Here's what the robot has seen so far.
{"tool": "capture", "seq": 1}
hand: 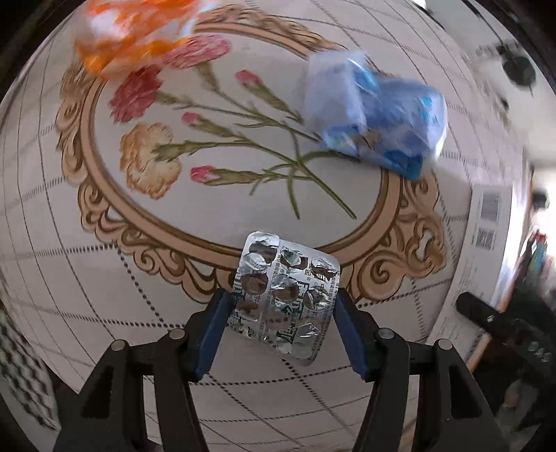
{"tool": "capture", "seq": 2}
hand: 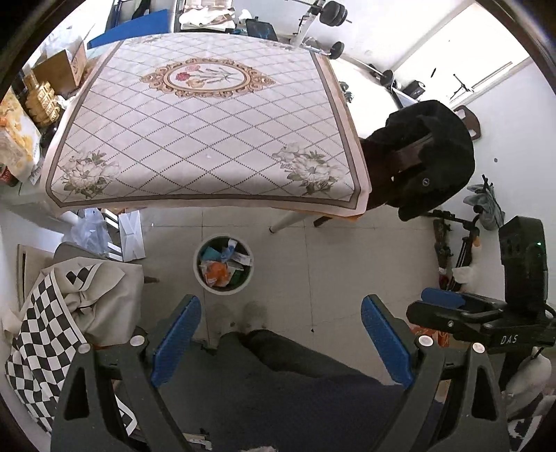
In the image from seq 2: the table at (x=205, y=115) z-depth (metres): 0.42
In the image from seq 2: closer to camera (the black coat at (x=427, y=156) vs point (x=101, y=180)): point (x=101, y=180)
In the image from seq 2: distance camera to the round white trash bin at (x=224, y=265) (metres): 0.82
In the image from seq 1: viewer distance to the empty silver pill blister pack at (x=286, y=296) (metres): 0.12
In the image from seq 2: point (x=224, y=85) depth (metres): 0.45
